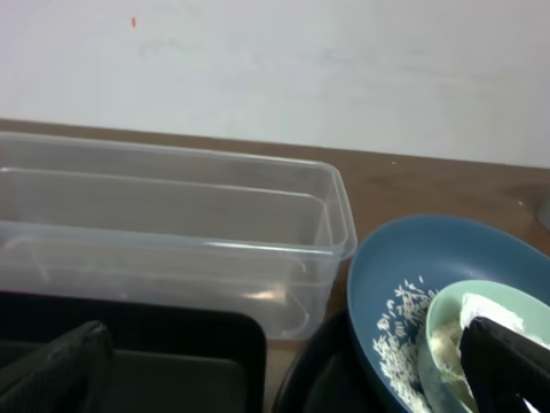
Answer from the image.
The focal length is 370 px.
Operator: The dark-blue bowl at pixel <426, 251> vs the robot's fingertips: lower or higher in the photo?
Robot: higher
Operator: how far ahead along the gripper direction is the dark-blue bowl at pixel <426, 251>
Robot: 21.4 centimeters
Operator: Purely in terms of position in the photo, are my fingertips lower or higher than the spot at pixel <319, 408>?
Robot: higher
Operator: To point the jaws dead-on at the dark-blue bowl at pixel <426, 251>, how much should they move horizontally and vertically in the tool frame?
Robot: 12.5 centimeters to the right / 11.2 centimeters down
